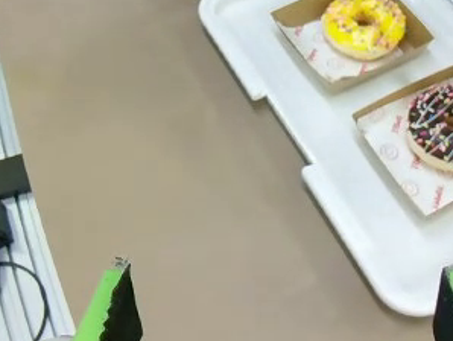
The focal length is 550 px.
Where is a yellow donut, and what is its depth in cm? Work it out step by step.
Location: (365, 23)
Endpoints: (324, 25), (405, 25)
Apparent size = 405 − 324 = 81 px
Actual size ≈ 9.2 cm
Distance = focal length × actual size / apparent size = 550 × 9.2 / 81 = 62.5 cm
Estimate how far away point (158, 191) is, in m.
0.550
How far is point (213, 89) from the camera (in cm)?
61.7
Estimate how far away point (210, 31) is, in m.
0.631
